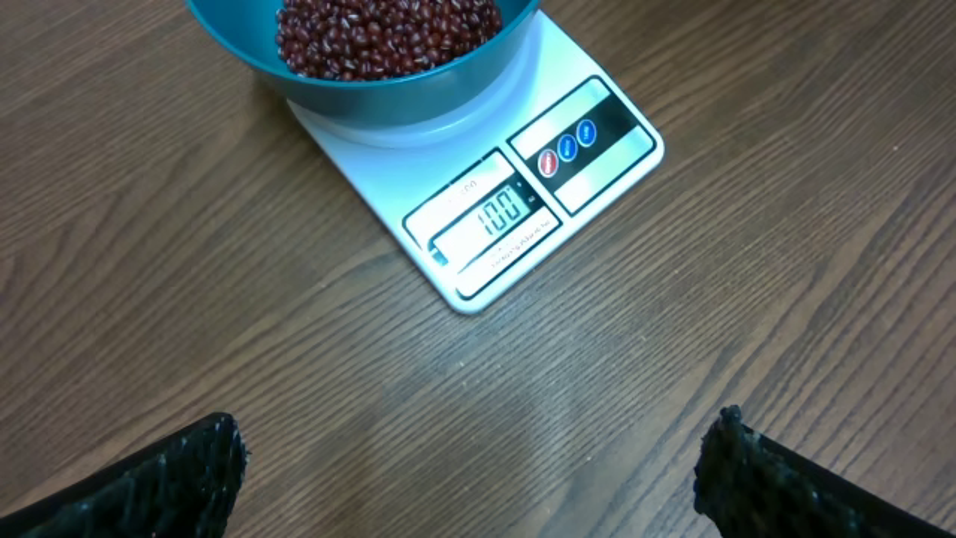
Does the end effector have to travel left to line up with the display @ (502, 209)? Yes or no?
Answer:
no
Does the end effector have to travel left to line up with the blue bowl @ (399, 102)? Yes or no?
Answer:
yes
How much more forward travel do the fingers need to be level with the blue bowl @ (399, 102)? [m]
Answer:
0.140 m
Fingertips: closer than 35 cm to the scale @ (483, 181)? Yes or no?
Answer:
yes
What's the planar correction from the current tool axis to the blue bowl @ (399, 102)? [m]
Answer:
0.033 m left; 0.046 m up
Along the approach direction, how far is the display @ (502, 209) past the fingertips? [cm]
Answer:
17.7 cm
